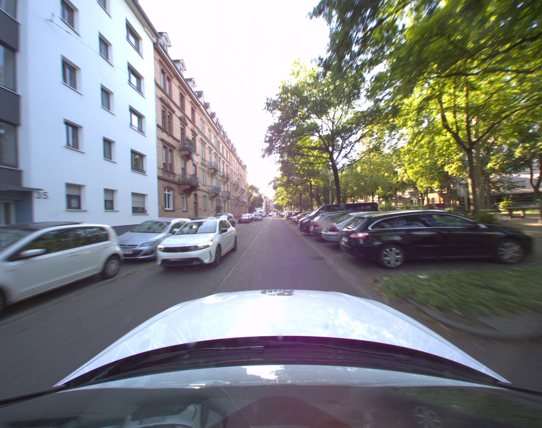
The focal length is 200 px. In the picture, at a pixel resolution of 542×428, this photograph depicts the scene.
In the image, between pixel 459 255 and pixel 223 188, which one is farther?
pixel 223 188

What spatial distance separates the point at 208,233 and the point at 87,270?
9.46ft

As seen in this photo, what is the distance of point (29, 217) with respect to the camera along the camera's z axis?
8.28m

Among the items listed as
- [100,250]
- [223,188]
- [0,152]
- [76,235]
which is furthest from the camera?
[223,188]

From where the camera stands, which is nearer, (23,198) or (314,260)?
(314,260)

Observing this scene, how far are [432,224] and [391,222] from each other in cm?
101

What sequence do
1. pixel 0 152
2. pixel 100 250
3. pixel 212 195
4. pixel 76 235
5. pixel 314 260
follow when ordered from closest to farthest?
pixel 76 235 < pixel 100 250 < pixel 314 260 < pixel 0 152 < pixel 212 195

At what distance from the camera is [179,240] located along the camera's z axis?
5.77 metres

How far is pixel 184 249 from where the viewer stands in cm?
566

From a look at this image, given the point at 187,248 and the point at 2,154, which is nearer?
the point at 187,248

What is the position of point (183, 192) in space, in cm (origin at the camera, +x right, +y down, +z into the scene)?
(-1013, -223, 2248)

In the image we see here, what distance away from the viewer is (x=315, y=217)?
1111 cm

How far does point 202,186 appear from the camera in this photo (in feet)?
91.2

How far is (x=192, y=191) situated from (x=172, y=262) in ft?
63.4

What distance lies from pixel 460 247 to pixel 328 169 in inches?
681

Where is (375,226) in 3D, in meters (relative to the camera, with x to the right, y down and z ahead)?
(2.63, 0.35, 5.33)

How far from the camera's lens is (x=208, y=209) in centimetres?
3011

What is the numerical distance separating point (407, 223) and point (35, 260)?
803 cm

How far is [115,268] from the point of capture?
18.2ft

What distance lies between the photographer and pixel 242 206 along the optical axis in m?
61.1

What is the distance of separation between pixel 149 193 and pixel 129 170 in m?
2.58

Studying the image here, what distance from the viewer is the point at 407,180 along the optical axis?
43.0 metres

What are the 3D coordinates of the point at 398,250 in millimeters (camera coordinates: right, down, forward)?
(3230, 961, 5294)
